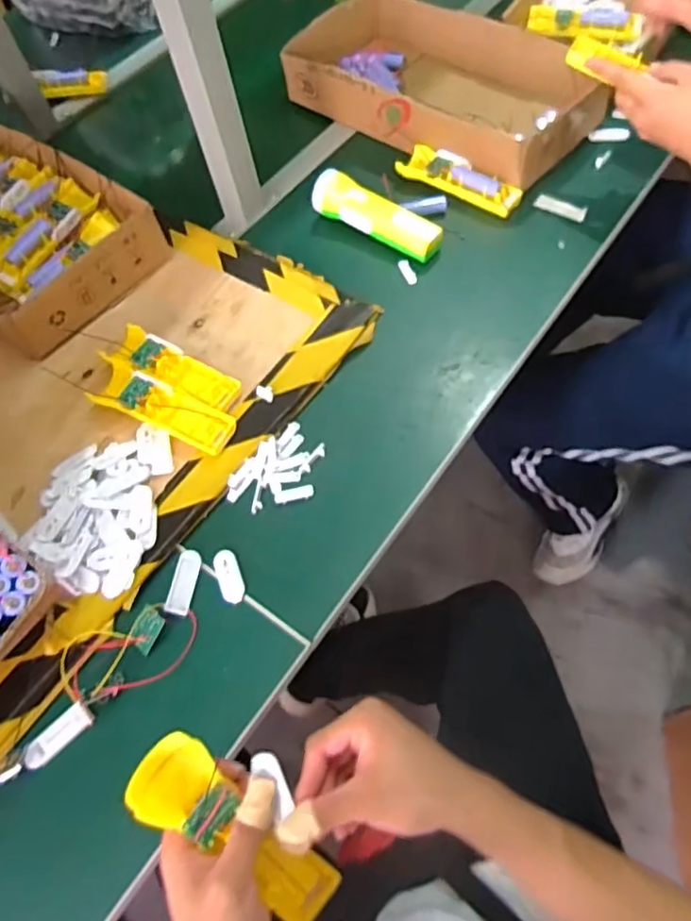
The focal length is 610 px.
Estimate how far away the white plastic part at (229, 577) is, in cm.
55.6
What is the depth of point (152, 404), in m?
0.614
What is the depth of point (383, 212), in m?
0.713
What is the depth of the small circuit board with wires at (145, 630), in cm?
52.3
